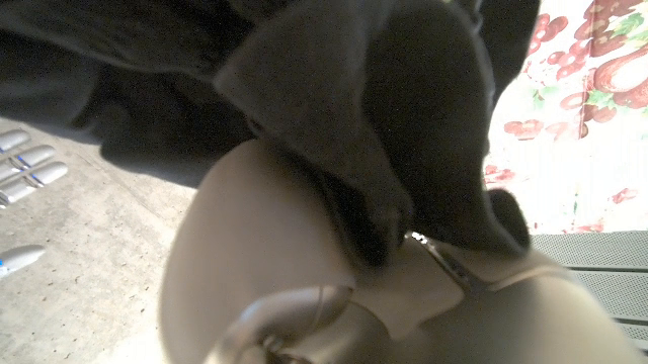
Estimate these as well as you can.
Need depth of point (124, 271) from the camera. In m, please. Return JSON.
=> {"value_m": 0.642}
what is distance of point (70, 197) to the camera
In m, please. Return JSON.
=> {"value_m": 0.571}
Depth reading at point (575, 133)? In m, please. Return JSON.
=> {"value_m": 0.388}
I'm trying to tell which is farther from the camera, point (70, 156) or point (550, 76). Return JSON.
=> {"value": "point (70, 156)"}
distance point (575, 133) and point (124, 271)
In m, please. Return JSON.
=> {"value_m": 1.075}
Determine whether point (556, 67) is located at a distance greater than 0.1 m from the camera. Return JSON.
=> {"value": true}
